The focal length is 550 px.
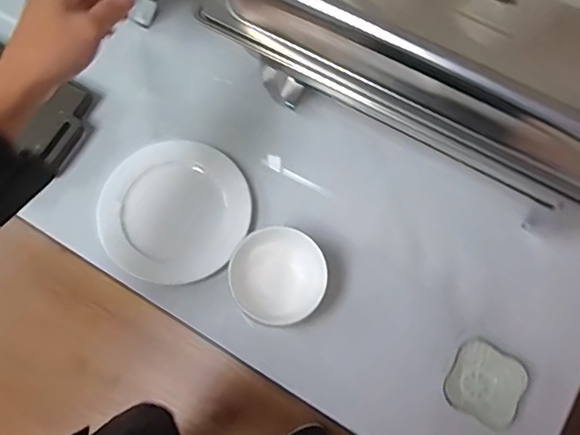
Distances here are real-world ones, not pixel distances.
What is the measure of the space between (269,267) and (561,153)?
1.150 feet

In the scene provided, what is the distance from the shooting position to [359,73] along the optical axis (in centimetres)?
64.4

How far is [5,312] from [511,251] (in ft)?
4.849

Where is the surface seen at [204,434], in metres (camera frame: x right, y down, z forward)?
(-0.228, 0.582, 1.469)

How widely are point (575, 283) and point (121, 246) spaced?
60.7cm

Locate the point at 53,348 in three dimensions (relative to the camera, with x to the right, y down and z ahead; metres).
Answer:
(-0.722, 0.399, 1.672)

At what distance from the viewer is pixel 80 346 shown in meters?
1.678

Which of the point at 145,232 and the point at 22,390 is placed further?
the point at 22,390

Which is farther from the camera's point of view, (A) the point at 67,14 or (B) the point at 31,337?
(B) the point at 31,337

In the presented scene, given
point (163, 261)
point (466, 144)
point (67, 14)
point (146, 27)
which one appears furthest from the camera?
point (146, 27)

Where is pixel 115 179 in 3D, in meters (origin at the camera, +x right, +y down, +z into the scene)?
(-0.242, -0.053, 0.759)

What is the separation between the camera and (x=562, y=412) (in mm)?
673

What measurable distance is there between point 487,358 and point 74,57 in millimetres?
569

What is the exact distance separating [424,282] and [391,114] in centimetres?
22.9

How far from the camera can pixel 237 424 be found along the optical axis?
4.798 feet

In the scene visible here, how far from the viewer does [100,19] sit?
44.7 cm

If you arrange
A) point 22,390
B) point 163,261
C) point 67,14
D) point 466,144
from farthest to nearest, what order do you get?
point 22,390
point 163,261
point 466,144
point 67,14

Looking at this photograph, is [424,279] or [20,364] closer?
[424,279]

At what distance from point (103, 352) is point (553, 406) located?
136.1 cm

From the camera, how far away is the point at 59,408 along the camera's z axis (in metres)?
1.638

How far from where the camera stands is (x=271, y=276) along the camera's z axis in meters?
0.677

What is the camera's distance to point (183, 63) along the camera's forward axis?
0.869 metres

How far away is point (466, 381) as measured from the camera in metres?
0.681
